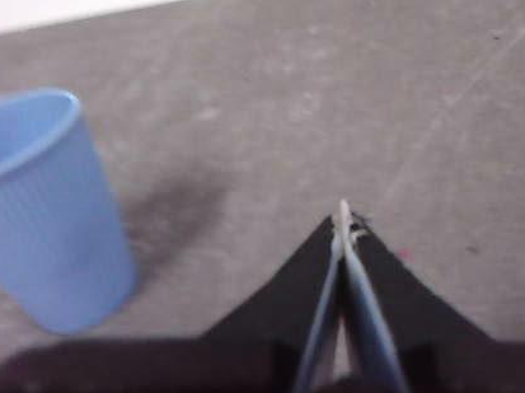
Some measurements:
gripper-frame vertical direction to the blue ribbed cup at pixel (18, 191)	down
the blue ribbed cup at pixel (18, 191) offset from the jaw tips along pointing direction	4 inches
